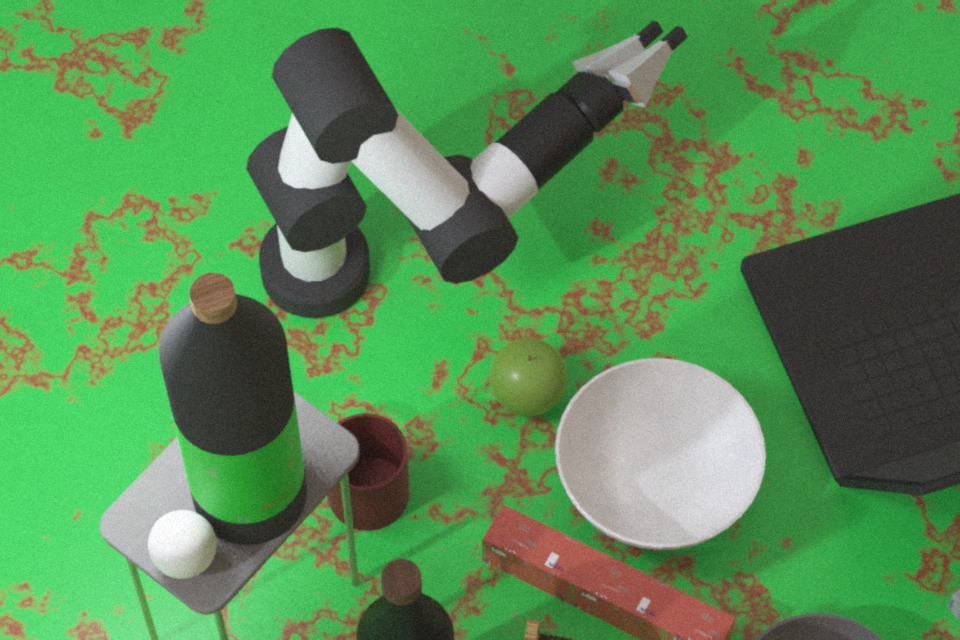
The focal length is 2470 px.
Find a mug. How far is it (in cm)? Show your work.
Location: (375, 474)
Edges: (368, 413), (386, 526)
Size in pixels = √((386 - 368)² + (526 - 413)²) = 114 px
Physical size ≈ 10.4 cm
Distance from the camera = focal length × physical size / size in pixels = 2470 × 10.4 / 114 = 225.3 cm
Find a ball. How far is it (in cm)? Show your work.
Location: (182, 544)
Edges: (158, 568), (206, 520)
Size in pixels = √((206 - 158)² + (568 - 520)²) = 68 px
Physical size ≈ 5.0 cm
Distance from the camera = focal length × physical size / size in pixels = 2470 × 5.0 / 68 = 181.6 cm
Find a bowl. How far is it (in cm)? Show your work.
Location: (660, 453)
Edges: (589, 382), (731, 524)
Size in pixels = √((731 - 589)² + (524 - 382)²) = 201 px
Physical size ≈ 17.7 cm
Distance from the camera = focal length × physical size / size in pixels = 2470 × 17.7 / 201 = 217.5 cm
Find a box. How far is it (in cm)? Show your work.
Location: (598, 582)
Edges: (593, 615), (619, 561)
Size in pixels = √((619 - 593)² + (615 - 561)²) = 60 px
Physical size ≈ 5.4 cm
Distance from the camera = focal length × physical size / size in pixels = 2470 × 5.4 / 60 = 222.3 cm
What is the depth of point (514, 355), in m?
2.172
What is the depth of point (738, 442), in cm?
216.9
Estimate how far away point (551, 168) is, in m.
2.171
